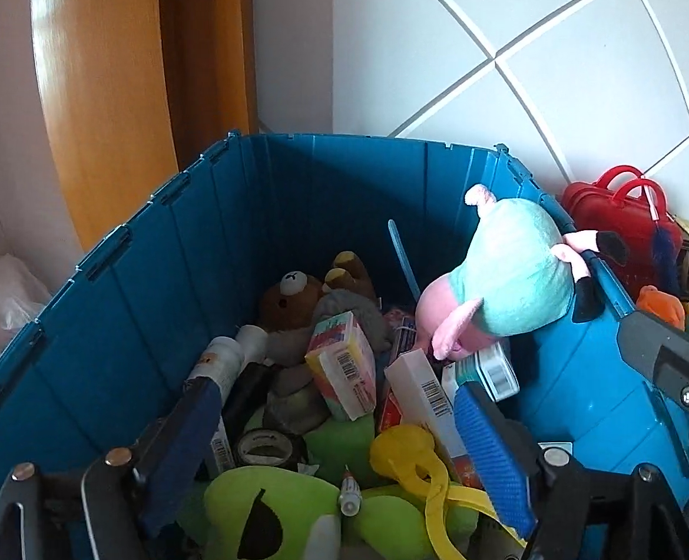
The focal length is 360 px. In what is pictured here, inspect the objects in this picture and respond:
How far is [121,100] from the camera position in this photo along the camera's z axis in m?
0.463

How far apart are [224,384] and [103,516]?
0.307m

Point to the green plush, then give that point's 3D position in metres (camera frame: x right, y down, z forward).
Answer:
(277, 543), at (-0.037, 0.149, 0.163)

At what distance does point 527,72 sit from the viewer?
21.01 inches

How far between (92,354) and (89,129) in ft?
1.682

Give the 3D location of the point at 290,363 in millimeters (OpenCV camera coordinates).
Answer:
(-61, 94, 399)

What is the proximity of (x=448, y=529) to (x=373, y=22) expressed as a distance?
693 millimetres

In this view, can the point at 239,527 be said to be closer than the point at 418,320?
Yes

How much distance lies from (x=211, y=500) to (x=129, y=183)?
577mm

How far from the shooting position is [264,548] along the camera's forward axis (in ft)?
0.527

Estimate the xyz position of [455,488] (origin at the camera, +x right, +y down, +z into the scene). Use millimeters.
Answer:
(73, 135, 199)

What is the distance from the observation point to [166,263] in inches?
12.32

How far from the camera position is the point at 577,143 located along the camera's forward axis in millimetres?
601

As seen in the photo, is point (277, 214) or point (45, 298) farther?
point (45, 298)

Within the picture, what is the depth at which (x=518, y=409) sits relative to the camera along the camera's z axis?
1.034 feet

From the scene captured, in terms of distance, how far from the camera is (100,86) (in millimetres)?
445

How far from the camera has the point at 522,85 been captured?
552mm

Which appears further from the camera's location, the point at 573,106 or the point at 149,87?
the point at 573,106
